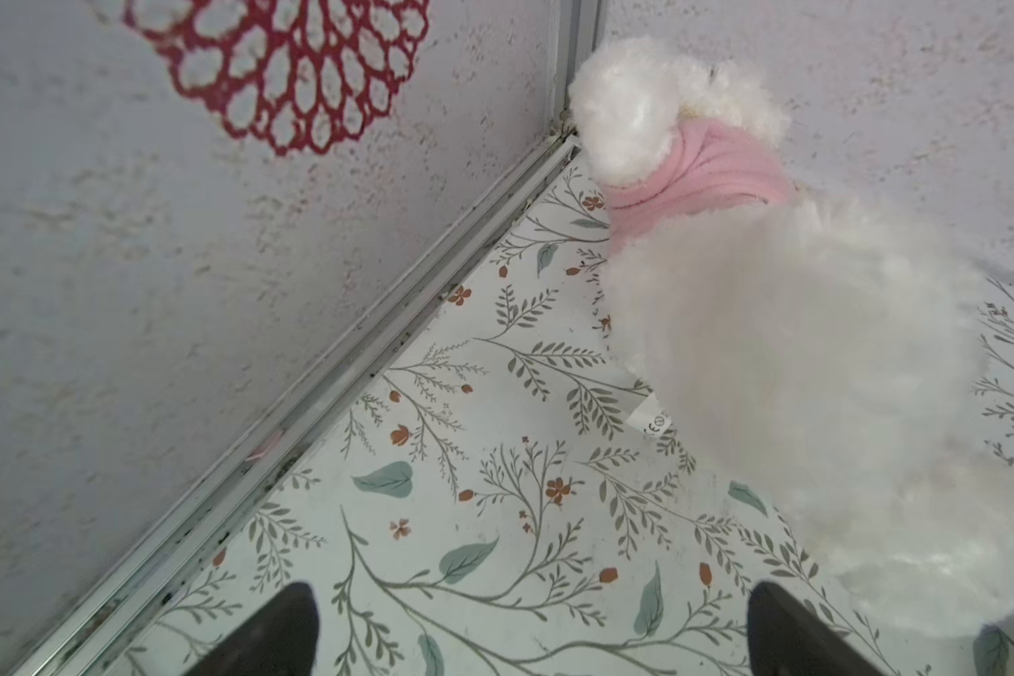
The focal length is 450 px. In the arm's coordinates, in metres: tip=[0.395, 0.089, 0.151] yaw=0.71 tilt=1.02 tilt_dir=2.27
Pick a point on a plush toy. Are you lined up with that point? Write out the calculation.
Plush toy: at (795, 327)
Where the gripper would land if lowered straight down: (534, 628)
Error right in the picture ≈ 0.058 m
Error up in the picture ≈ 0.050 m
Picture right, in the arm's axes = (cos(yaw), sin(yaw)) = (cos(0.71), sin(0.71)) = (0.758, 0.652)
Picture up, in the arm's axes = (-sin(yaw), cos(yaw)) = (-0.652, 0.758)
Move = error right × picture right + error up × picture up = 0.058 × (0.758, 0.652) + 0.050 × (-0.652, 0.758) = (0.011, 0.076) m
Goal = tip + move = (0.395, 0.089) + (0.011, 0.076) = (0.406, 0.165) m
Length of the move = √(0.011² + 0.076²) = 0.077 m
Lined up (within 0.02 m)? 0.077 ≥ 0.02, so no
